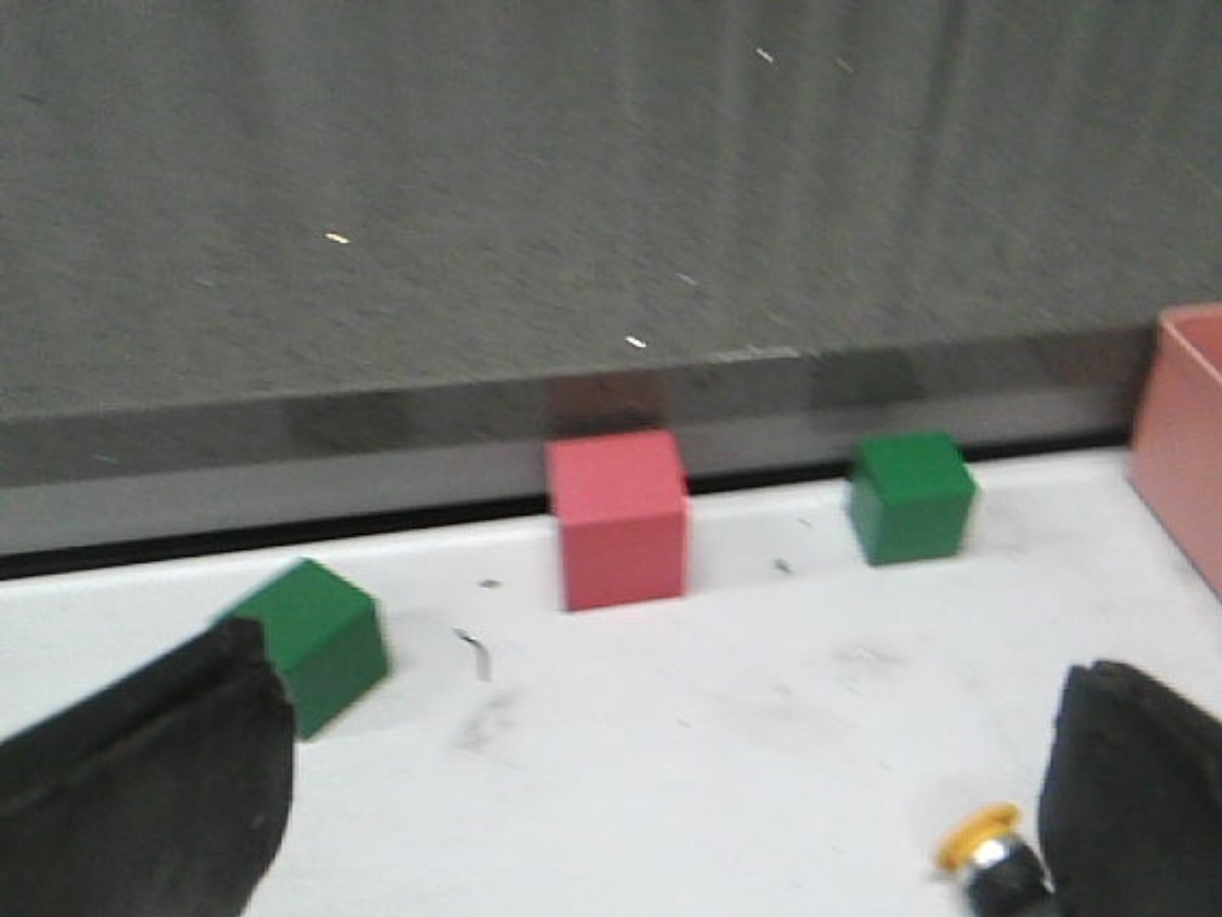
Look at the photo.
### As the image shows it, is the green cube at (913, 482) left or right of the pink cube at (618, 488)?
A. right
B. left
A.

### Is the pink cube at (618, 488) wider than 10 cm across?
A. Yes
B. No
B.

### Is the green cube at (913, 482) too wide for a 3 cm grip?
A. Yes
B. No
A.

